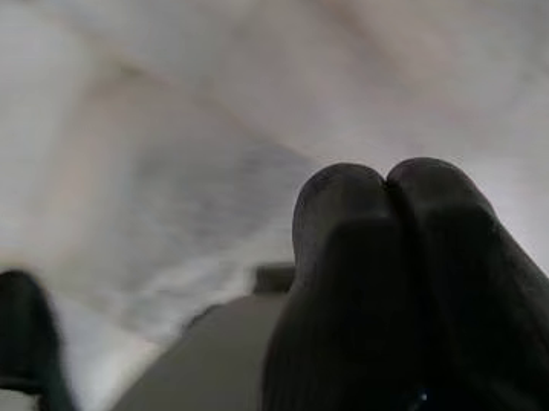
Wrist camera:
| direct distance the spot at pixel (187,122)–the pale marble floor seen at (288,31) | 142 millimetres |
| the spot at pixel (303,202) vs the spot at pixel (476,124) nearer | the spot at pixel (303,202) |
